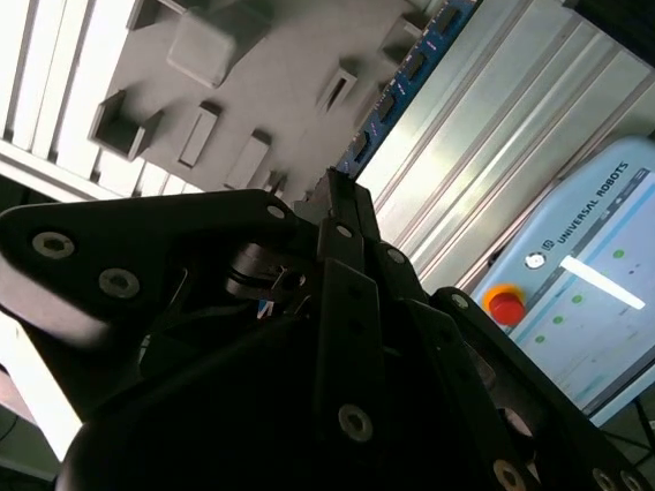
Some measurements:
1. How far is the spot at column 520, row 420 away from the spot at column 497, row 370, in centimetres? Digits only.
1.2
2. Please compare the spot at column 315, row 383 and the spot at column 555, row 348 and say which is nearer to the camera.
spot at column 315, row 383
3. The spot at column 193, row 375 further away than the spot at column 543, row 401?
No.
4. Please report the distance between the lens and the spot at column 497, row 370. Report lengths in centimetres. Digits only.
11.0
